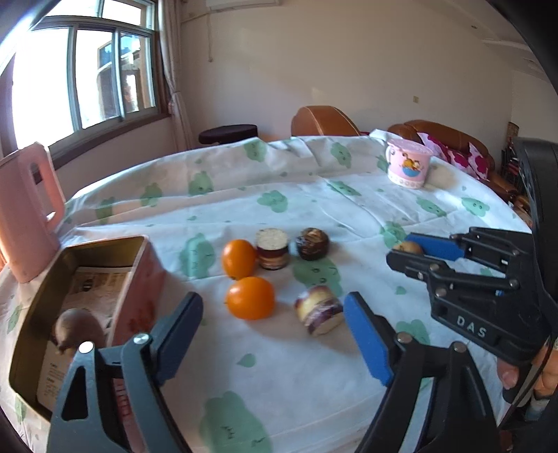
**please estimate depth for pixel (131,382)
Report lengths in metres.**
0.045 metres

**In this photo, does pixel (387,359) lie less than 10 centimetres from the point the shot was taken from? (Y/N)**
Y

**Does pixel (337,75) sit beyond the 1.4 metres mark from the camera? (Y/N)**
Y

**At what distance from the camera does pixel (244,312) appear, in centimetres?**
15.2 centimetres

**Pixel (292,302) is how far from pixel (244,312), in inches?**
1.8 inches

